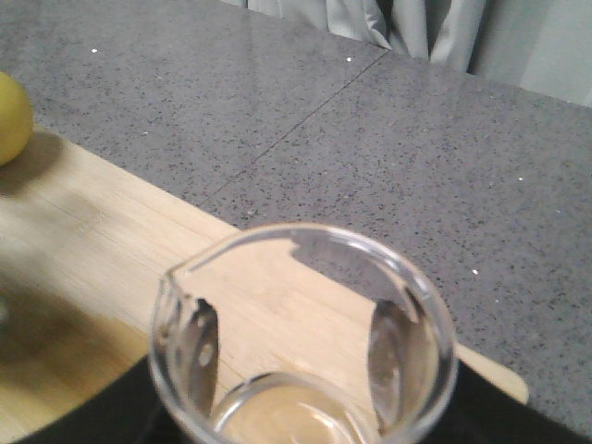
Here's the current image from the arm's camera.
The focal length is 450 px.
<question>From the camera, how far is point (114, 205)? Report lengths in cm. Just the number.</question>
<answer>28.0</answer>
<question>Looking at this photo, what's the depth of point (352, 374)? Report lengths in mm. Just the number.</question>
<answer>121</answer>
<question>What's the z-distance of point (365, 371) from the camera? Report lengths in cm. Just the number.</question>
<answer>11.9</answer>
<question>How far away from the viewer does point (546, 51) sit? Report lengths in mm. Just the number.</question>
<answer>440</answer>
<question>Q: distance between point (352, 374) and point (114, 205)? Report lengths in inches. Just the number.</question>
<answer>8.3</answer>
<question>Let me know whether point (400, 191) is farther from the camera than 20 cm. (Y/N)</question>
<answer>Y</answer>
